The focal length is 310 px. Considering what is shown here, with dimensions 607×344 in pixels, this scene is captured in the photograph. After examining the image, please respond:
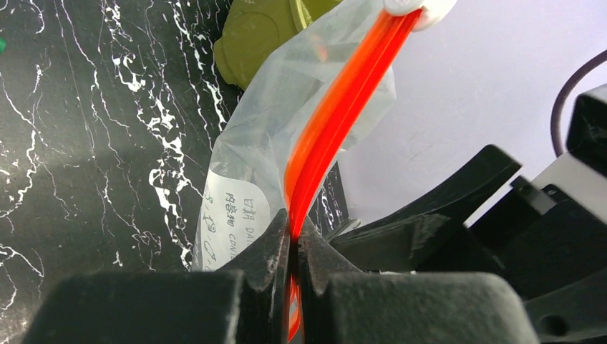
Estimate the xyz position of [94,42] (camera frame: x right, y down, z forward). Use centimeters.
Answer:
(-21.2, -13.8, 31.8)

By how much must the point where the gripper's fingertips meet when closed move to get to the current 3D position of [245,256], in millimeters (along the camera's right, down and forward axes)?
(-13, 4, -63)

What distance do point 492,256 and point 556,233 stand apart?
0.109 feet

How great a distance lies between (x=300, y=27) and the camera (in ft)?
1.193

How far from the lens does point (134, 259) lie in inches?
12.62

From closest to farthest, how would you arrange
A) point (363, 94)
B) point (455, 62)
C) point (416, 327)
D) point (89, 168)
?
point (416, 327) → point (363, 94) → point (89, 168) → point (455, 62)

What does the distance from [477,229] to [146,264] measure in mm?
315

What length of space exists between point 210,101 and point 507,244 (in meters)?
0.397

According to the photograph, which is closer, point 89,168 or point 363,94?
point 363,94

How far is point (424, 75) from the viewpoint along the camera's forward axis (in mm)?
704

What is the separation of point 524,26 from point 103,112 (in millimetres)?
744

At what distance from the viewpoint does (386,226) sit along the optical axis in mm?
177

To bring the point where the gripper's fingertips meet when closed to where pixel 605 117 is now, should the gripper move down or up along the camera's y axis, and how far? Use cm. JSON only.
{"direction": "up", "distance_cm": 4.5}

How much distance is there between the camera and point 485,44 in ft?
2.092

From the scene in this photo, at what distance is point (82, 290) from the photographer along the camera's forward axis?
33mm

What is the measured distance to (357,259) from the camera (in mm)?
185

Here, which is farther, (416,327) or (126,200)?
(126,200)

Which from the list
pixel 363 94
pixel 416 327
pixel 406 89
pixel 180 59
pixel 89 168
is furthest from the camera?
pixel 406 89

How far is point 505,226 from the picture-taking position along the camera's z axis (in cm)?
17.6

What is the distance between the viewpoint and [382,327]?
30 millimetres

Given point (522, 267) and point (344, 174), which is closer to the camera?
point (522, 267)

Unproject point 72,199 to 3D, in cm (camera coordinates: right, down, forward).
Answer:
(-20.6, 2.2, 28.0)

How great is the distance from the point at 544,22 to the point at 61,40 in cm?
77.7

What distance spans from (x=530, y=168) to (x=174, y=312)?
0.787 metres

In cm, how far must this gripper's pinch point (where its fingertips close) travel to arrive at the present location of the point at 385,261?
8.0

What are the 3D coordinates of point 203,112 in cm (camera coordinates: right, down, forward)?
(-13.2, -8.8, 43.4)

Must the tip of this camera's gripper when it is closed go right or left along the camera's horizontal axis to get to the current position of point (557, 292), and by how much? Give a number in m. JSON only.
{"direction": "right", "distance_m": 0.112}
